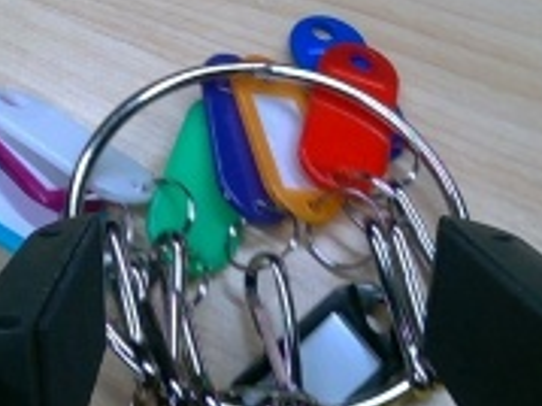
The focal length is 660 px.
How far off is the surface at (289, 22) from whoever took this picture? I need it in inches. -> It's about 7.4 inches away.
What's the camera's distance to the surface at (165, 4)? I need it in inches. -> It's roughly 7.3 inches from the lens.
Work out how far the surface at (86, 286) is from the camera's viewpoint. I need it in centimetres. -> That's 8.7 centimetres.
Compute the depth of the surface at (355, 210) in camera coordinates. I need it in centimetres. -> Close to 15.1 centimetres.
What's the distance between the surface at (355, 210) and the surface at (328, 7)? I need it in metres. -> roughly 0.070 metres
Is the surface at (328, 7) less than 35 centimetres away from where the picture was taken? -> yes
